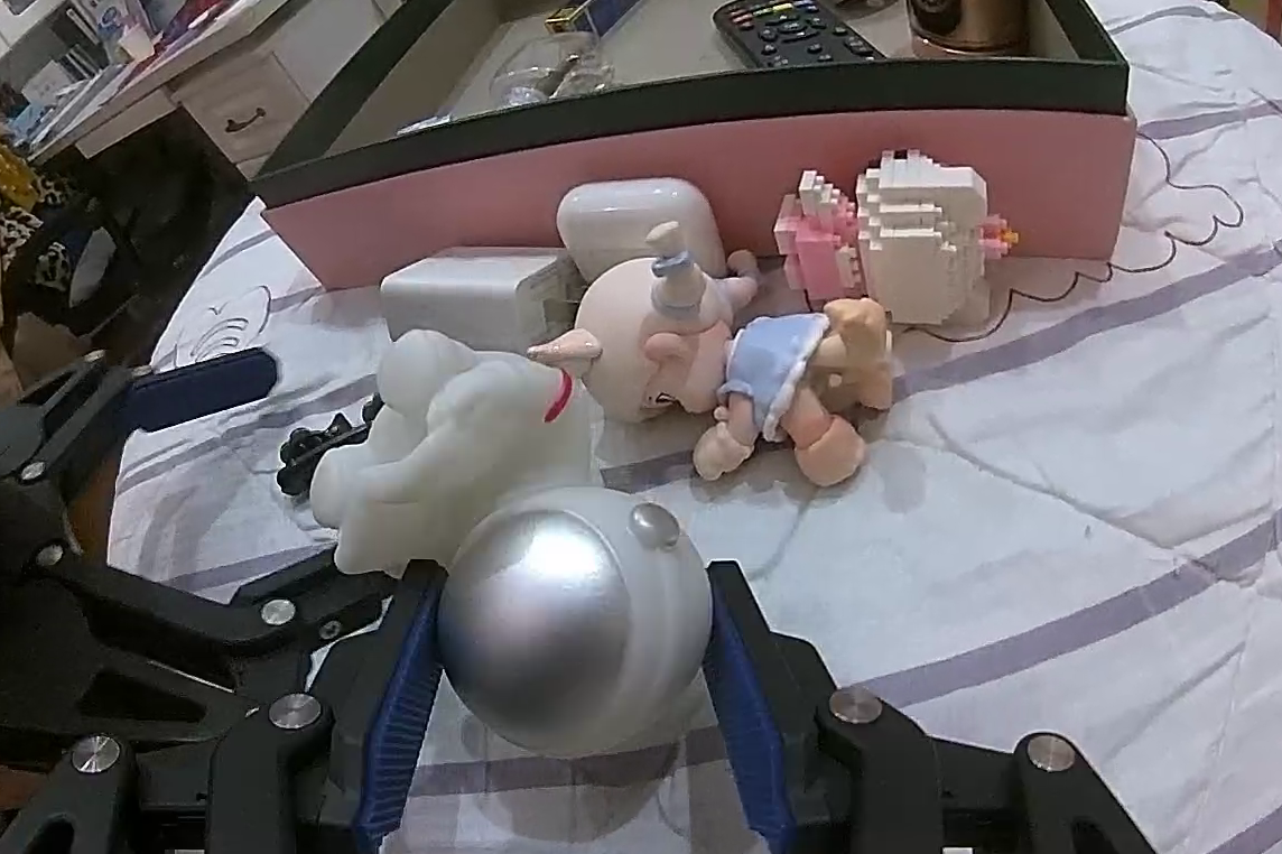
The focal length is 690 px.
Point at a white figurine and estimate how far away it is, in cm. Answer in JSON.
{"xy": [472, 430], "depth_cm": 10.7}
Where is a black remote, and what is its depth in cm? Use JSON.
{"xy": [783, 26], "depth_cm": 22.4}
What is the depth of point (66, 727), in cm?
8.9
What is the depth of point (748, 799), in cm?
7.5
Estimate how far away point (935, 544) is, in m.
0.125
